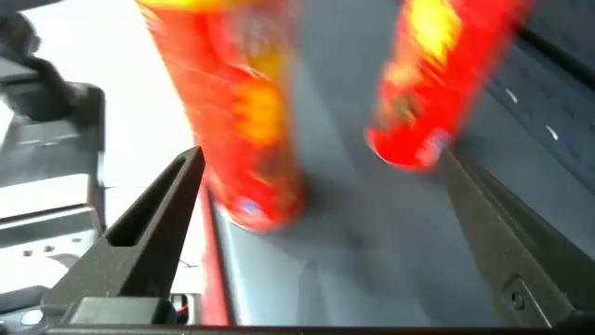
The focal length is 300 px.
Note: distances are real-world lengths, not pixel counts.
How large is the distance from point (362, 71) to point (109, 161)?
1.352ft

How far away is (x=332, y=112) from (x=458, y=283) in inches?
7.16

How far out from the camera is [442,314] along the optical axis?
0.671 ft

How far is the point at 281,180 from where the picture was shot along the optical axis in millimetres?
205

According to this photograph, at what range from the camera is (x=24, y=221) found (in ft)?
1.324

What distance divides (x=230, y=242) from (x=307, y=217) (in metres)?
0.068

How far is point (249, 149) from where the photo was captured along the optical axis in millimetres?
171

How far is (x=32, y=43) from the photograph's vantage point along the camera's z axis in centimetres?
41.5

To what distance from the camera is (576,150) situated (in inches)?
9.57

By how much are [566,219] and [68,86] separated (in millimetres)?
657

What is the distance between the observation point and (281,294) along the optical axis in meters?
0.228

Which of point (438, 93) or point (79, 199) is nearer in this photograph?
point (438, 93)

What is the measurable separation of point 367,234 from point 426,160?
0.075m

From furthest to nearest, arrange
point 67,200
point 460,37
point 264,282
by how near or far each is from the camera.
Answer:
point 67,200, point 264,282, point 460,37

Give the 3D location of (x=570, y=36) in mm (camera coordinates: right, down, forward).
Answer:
(225, -106, 246)

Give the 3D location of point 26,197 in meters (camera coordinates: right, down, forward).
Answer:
(-0.370, 0.044, 0.415)

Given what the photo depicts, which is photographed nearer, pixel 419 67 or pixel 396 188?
pixel 419 67

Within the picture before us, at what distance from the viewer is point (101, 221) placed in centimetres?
44.0

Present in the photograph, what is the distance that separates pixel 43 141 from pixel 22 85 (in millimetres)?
86

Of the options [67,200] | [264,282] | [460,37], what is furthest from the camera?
[67,200]

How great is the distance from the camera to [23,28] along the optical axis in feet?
1.298

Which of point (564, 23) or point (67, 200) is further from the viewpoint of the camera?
point (67, 200)

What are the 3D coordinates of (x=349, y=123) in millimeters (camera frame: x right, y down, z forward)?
(52, -41, 293)
